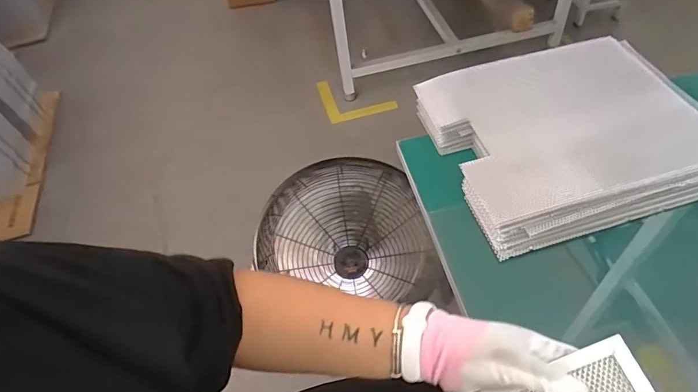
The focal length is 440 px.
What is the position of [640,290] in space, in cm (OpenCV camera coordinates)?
(57.6, 18.7, 81.7)

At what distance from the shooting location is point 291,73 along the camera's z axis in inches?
71.36

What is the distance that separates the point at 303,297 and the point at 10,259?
20.7 centimetres

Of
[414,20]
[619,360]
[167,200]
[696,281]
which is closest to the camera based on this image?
[619,360]

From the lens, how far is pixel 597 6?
176.1cm

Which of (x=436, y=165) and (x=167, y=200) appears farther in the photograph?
(x=167, y=200)

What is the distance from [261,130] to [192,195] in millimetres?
465

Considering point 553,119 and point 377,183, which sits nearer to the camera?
point 553,119

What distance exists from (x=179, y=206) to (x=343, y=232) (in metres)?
1.39

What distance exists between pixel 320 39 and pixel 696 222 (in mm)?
1333

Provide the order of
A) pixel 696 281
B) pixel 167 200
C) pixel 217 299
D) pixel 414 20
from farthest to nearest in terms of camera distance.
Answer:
1. pixel 167 200
2. pixel 414 20
3. pixel 696 281
4. pixel 217 299

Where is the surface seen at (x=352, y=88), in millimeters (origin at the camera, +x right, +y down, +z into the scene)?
(18, -424, 1746)

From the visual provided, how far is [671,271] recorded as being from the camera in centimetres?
90.1

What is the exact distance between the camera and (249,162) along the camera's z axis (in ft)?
6.83

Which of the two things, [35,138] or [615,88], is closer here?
[615,88]

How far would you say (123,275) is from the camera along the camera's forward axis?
1.045 ft

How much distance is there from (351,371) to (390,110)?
4.747 ft

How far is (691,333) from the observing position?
826 mm

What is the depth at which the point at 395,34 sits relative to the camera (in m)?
1.80

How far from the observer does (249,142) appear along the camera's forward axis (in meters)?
2.04

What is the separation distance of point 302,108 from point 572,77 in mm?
1404

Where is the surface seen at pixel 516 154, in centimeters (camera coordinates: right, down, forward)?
(21.9, -5.5, 55.8)

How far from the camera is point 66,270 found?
289 mm
